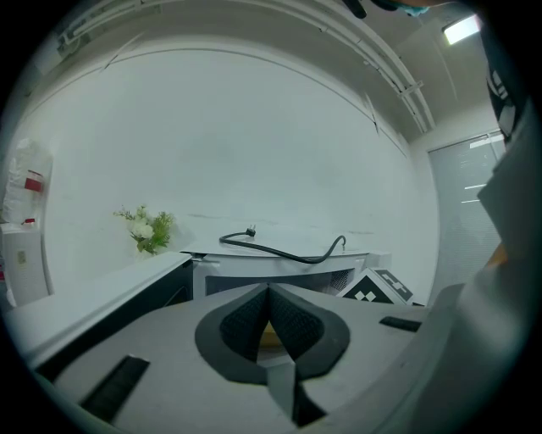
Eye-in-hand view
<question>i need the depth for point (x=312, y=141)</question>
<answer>64.6 cm.</answer>
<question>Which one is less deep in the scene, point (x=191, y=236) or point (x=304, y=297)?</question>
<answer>Looks like point (x=304, y=297).</answer>
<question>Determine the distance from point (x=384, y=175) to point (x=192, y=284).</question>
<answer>The distance is about 147.3 cm.</answer>
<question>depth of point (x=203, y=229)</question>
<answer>About 44.0 cm from the camera.</answer>
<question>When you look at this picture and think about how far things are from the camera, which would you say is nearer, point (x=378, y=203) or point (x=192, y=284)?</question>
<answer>Point (x=192, y=284).</answer>
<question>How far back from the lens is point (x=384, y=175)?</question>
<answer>It's 92.5 cm away.</answer>
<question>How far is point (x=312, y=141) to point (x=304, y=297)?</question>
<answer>Just about 77.4 cm.</answer>
